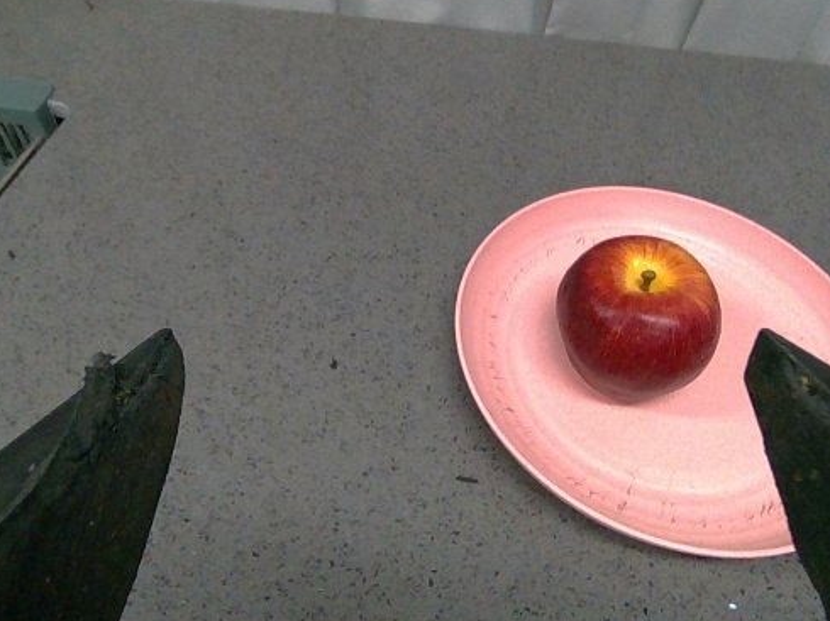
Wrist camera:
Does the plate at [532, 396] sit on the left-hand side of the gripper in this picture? nope
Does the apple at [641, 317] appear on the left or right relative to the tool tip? right
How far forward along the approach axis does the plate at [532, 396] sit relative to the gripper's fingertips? roughly 187 mm
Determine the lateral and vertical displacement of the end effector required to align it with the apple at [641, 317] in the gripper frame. 104 mm right, 125 mm down
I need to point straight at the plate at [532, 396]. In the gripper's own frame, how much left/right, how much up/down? 63 mm right, 189 mm down
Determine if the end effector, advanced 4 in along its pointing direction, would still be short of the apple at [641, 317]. yep
